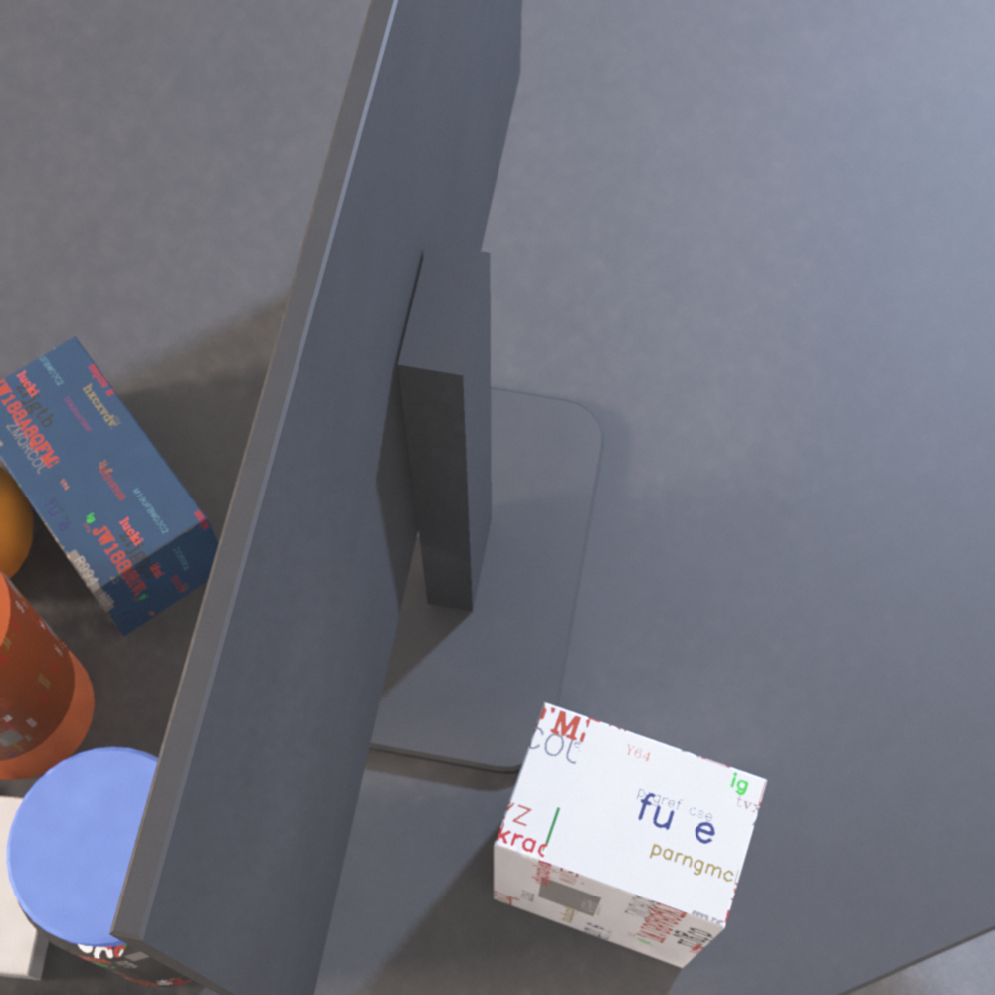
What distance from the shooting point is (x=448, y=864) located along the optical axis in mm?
762

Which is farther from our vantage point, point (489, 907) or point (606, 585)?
point (606, 585)

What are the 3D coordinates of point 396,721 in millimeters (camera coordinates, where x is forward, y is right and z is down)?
(782, -53, 118)

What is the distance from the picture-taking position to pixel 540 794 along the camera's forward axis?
0.63 metres

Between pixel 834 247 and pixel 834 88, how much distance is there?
12.1 cm

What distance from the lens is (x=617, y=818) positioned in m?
0.62

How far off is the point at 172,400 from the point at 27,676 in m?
0.23

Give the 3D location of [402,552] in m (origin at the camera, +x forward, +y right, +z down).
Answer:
(0.679, -0.043, 0.025)

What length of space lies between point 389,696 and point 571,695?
0.10 metres

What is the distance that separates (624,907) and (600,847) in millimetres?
44

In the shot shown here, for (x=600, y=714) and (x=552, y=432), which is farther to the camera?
(x=552, y=432)

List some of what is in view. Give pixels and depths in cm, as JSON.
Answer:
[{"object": "monitor", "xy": [350, 518], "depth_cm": 52.3}]

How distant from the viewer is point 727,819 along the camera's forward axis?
0.62m

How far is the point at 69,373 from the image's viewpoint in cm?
79.4

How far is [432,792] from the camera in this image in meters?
0.78

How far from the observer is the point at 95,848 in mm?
619

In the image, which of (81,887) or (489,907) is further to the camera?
(489,907)

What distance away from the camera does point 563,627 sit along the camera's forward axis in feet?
2.63
